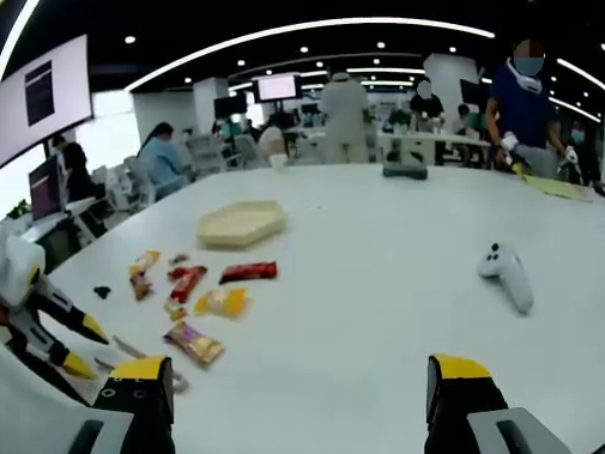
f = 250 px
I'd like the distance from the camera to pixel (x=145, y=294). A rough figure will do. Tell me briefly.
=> Pixel (x=145, y=294) appears at a camera distance of 36 centimetres.
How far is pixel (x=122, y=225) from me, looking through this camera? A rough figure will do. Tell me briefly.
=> Looking through the camera, pixel (x=122, y=225) is about 74 centimetres away.
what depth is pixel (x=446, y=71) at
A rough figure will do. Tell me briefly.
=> The distance from the camera to pixel (x=446, y=71) is 412 centimetres.
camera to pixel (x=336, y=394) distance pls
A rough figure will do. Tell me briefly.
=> Seen from the camera, pixel (x=336, y=394) lies at a depth of 19 centimetres.
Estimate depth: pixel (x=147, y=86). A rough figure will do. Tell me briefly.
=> Relative to the camera, pixel (x=147, y=86) sits at a depth of 441 centimetres.
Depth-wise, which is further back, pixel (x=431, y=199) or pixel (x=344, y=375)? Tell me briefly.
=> Given pixel (x=431, y=199) and pixel (x=344, y=375), the farther one from the lens is pixel (x=431, y=199).
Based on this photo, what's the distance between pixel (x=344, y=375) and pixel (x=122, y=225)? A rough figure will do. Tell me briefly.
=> A straight line from pixel (x=344, y=375) to pixel (x=122, y=225) would be 88 centimetres long.
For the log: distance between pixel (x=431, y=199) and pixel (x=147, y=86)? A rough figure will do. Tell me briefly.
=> Straight-line distance, pixel (x=431, y=199) to pixel (x=147, y=86): 632 centimetres.
